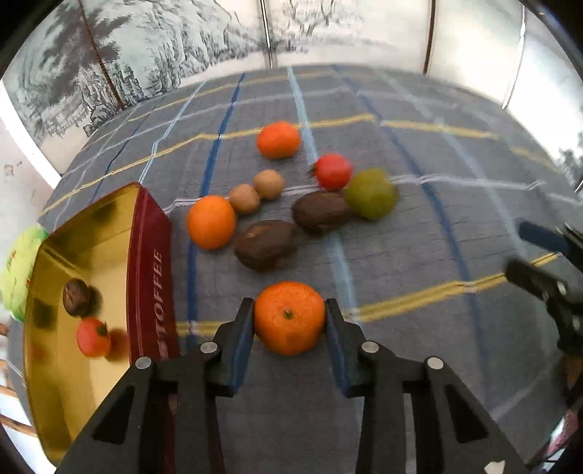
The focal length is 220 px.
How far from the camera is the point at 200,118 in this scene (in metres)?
0.282

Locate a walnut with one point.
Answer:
[75,297]

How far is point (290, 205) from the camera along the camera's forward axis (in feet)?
0.578

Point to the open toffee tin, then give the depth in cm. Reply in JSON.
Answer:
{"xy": [148, 270], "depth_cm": 12.0}

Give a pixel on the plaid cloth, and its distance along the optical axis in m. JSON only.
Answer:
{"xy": [419, 237], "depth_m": 0.149}

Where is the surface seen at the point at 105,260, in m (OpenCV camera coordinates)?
(-0.181, 0.013, 0.166)

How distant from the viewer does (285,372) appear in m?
0.116

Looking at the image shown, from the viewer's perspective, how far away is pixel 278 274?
5.80 inches

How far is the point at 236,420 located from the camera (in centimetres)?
10.1

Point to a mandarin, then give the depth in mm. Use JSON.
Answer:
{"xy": [289, 317], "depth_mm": 100}

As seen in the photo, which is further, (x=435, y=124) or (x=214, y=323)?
(x=435, y=124)

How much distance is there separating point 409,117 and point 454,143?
74 mm

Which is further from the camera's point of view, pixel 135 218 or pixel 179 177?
pixel 179 177

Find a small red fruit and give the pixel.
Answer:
(93, 337)

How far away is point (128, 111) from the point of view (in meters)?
0.414

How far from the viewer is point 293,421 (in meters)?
0.100

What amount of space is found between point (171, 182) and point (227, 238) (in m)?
0.118

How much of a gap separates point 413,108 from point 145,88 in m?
0.713

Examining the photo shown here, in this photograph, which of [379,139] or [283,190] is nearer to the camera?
[283,190]

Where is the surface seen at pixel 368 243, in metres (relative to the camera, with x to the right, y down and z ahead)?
(0.056, -0.003, 0.152)

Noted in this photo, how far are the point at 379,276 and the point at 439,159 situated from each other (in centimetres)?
17.1

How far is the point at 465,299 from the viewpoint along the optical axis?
0.398ft
